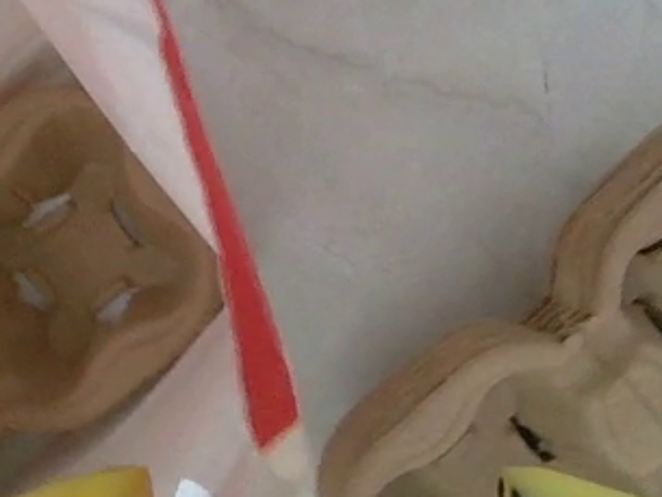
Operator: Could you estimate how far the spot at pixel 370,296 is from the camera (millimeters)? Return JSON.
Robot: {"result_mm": 353}
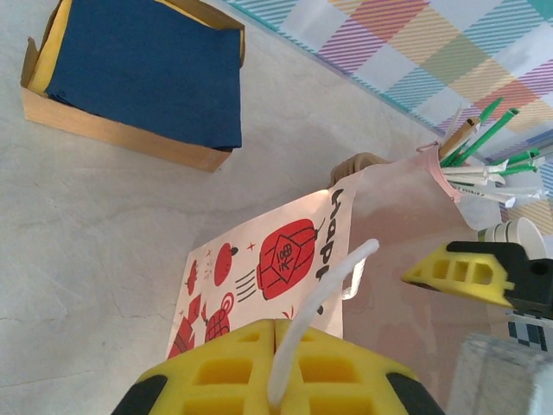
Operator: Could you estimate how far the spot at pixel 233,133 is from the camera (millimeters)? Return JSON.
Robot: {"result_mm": 391}
